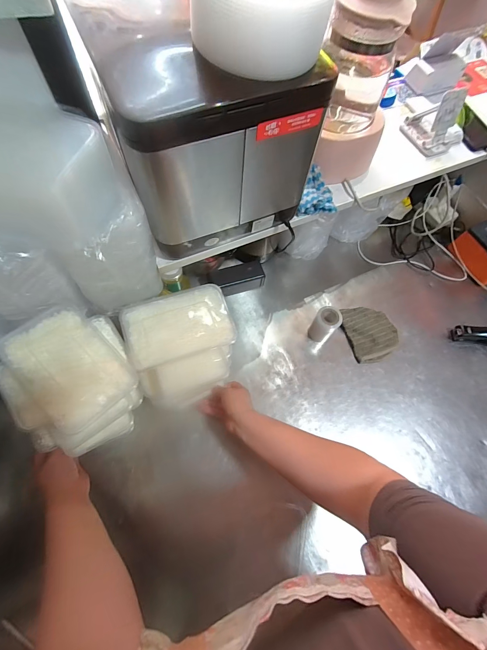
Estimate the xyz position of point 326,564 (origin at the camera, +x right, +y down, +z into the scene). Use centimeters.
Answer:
(14.3, 41.4, 52.8)

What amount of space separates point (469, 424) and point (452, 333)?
0.675 feet

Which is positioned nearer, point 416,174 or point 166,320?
point 166,320

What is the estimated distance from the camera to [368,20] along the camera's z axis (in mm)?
401

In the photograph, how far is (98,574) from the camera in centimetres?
35.7

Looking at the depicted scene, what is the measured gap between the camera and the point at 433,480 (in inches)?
23.26

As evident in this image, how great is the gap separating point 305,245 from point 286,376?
0.312 m

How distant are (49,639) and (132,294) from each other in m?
0.406

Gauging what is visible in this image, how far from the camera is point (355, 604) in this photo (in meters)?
0.234

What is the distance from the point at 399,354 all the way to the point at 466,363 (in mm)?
155

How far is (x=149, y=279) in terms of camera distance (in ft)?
1.618

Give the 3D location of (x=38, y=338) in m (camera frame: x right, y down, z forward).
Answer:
(-0.283, 0.018, 0.421)

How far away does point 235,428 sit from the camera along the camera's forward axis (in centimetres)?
51.5

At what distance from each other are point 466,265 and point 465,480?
1.677ft

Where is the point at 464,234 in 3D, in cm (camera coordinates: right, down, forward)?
(55.0, -22.6, 75.8)

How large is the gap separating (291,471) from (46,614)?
0.317m

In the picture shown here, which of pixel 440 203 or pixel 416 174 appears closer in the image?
pixel 416 174

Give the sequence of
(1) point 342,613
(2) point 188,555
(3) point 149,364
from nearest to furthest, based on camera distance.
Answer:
(1) point 342,613 < (3) point 149,364 < (2) point 188,555

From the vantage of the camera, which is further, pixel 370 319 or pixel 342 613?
pixel 370 319

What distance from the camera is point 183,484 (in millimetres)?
578

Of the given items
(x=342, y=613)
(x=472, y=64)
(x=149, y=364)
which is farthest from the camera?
(x=472, y=64)

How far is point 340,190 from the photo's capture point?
59.4cm

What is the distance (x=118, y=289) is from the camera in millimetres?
463
